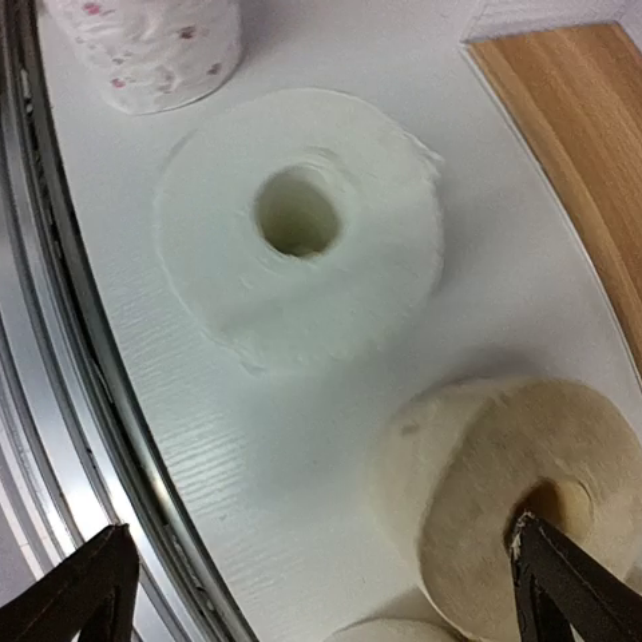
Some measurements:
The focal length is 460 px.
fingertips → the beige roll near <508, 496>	3.5 in.
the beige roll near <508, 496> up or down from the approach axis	Down.
